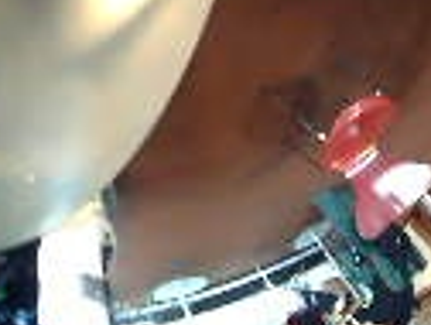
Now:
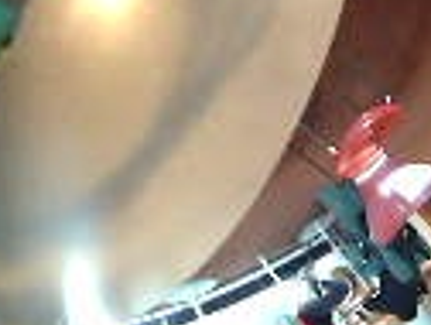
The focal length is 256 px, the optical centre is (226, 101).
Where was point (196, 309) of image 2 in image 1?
[184, 308]
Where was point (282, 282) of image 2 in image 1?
[273, 288]
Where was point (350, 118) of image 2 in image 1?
[347, 119]
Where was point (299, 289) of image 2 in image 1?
[289, 297]
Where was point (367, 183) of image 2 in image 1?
[360, 177]
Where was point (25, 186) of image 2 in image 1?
out of view
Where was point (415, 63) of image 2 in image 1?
[415, 71]
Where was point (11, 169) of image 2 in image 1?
out of view
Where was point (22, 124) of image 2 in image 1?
out of view
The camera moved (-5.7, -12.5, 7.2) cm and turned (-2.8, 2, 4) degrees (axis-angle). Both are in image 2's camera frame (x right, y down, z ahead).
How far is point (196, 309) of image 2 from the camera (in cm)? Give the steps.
In image 1: (184, 308)
Lens distortion: too large to triangulate
Depth by eye: about 237.5 cm
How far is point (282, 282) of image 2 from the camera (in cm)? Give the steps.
In image 1: (273, 288)
Lens distortion: too large to triangulate
Depth by eye: about 263.1 cm
